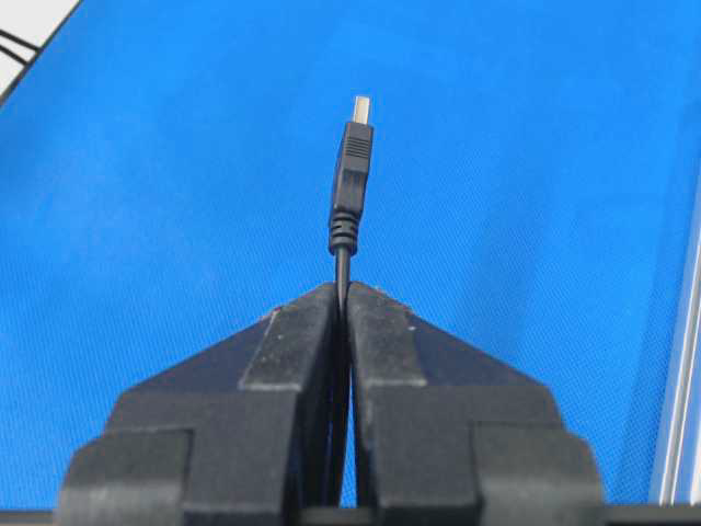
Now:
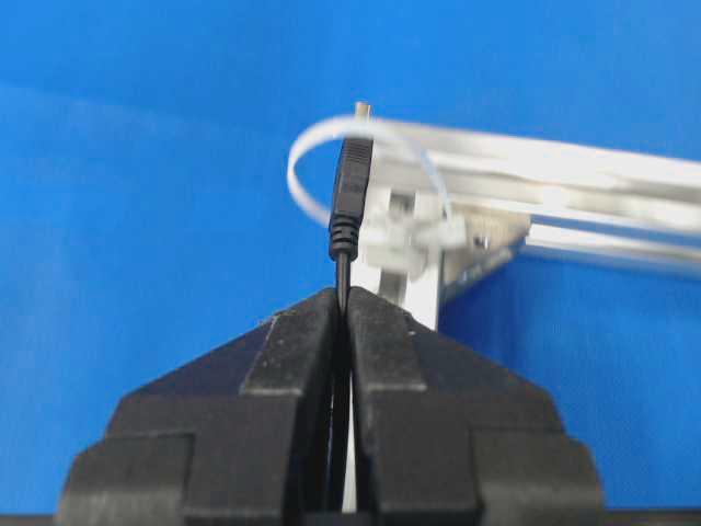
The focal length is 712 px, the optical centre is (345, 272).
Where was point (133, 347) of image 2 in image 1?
[522, 202]
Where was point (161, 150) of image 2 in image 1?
[541, 59]
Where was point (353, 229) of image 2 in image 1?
moved
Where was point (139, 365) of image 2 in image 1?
[528, 216]
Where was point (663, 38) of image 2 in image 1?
out of view
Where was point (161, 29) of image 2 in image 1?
out of view
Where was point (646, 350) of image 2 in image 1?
out of view
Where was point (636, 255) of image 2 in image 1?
out of view
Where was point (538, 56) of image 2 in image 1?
out of view
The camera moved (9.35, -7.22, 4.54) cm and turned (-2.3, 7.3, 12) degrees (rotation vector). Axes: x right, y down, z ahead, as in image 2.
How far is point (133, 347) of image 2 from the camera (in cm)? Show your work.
Same point in image 1: (522, 202)
Lens distortion: small
Corrected for the turn = (522, 202) rotated by (2.3, -7.3, -12) degrees = (409, 150)
Disparity in x = 409 - 133 = 276 px
Pixels from centre = 409 - 345 = 64 px
Depth = (focal length × move right - pixels from centre × move ahead) / disparity = (712 × 9.35 - 64 × 4.54) / 276 = (6657.2 - 290.56) / 276 = 6366.64 / 276 = 23.1 cm
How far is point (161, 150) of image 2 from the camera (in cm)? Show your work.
Same point in image 1: (541, 59)
Lens distortion: small
Corrected for the turn = (541, 59) rotated by (2.3, -7.3, -12) degrees = (398, 6)
Disparity in x = 398 - 161 = 237 px
Pixels from centre = 398 - 345 = 53 px
Depth = (focal length × move right - pixels from centre × move ahead) / disparity = (712 × 9.35 - 53 × 4.54) / 237 = (6657.2 - 240.62) / 237 = 6416.58 / 237 = 27.1 cm
